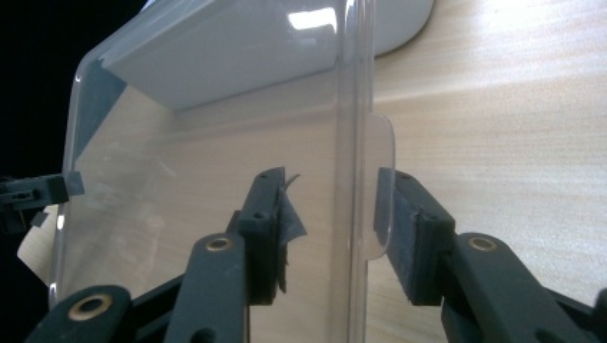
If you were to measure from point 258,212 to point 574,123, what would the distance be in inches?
5.12

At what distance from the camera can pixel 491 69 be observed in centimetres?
15.3

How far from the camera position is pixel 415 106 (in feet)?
0.554

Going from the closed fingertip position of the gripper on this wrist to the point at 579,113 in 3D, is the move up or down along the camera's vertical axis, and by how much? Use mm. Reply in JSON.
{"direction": "up", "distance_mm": 29}

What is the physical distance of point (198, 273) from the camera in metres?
0.061

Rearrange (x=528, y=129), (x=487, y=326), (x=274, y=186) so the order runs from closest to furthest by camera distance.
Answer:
(x=487, y=326) < (x=274, y=186) < (x=528, y=129)

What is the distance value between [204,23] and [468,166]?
0.610 feet

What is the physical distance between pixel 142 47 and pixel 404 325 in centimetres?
26.6

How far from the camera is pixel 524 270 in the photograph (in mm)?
60

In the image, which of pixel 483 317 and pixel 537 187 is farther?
pixel 537 187

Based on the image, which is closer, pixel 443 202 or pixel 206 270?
pixel 206 270

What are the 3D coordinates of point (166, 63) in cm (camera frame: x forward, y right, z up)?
(25.5, -11.2, 8.9)

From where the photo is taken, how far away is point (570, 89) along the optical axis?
0.422 feet

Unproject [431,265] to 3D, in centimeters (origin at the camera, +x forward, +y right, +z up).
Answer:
(7.3, 3.0, -2.2)

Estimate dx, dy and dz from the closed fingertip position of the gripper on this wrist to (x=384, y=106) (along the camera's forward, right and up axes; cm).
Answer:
(6.9, 3.9, 4.4)

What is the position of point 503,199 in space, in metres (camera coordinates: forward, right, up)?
(0.123, 0.080, -0.011)

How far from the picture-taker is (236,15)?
194 millimetres

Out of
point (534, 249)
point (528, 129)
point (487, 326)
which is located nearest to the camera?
point (487, 326)

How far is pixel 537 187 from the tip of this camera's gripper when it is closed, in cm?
8.1

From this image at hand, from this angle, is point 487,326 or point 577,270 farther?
point 577,270

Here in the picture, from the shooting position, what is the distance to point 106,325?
0.051 meters

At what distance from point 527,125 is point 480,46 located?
0.057 meters

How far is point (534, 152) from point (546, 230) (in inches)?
1.30

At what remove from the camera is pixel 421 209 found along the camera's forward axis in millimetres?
75

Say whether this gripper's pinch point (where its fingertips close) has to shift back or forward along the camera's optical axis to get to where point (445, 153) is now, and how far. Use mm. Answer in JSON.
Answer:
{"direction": "forward", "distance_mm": 34}

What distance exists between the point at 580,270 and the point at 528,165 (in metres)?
0.042

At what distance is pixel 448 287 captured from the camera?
69 millimetres
